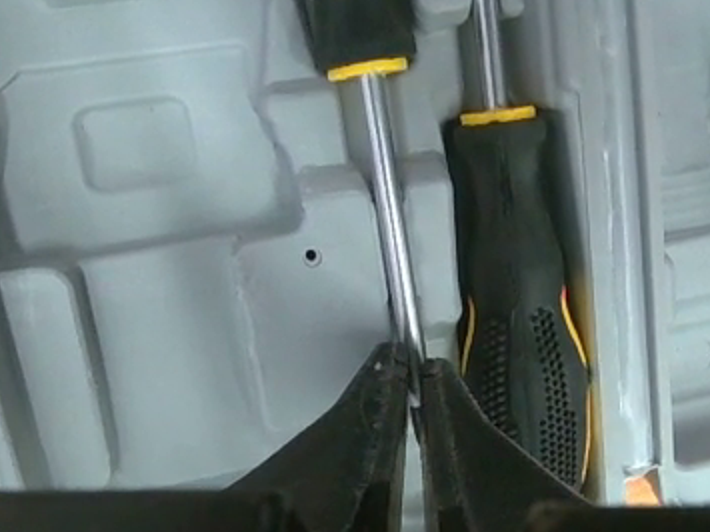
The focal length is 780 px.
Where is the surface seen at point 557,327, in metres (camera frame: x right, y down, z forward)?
(0.039, 0.012, 0.148)

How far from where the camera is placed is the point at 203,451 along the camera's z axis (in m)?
0.15

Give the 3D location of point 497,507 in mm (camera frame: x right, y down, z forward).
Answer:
(14, 24, 77)

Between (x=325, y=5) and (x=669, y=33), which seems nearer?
(x=325, y=5)

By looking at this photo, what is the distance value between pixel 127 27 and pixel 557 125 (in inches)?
3.17

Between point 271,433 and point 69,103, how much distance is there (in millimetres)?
72

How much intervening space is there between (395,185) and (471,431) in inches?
2.32

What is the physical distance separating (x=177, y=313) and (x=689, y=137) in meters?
0.11

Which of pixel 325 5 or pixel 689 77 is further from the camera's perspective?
pixel 689 77

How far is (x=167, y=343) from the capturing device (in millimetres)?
153

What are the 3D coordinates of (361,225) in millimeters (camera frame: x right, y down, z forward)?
(1, -8, 150)

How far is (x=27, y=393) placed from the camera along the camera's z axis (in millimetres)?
143

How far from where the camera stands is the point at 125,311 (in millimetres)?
150

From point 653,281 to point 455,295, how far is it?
0.131ft

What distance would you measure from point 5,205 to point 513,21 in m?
0.10

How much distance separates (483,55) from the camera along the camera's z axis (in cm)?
14.3

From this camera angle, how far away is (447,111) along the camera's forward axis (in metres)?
0.15

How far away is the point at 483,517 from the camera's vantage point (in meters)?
0.07

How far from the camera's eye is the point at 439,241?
0.15m

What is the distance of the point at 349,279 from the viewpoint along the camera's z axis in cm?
15.1
